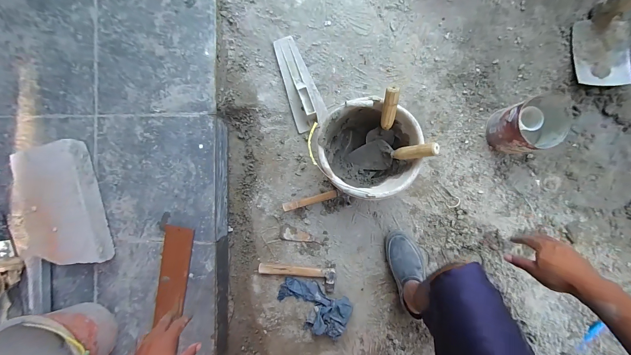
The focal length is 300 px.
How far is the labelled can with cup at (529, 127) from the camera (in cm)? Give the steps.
Opposite edges: (486, 140), (570, 112)
True size parallel to the image plane ~ 27.4 cm
Size in pixels = sqrt((570 - 486)**2 + (140 - 112)**2) = 89 px
Distance from the camera = focal length * true size / size in pixels = 300 * 27.4 / 89 = 92.4 cm
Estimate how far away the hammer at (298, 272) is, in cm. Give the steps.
Opposite edges: (258, 272), (335, 279)
True size parallel to the image plane ~ 25.5 cm
Size in pixels = sqrt((335 - 258)**2 + (279 - 272)**2) = 77 px
Distance from the camera = focal length * true size / size in pixels = 300 * 25.5 / 77 = 99.4 cm
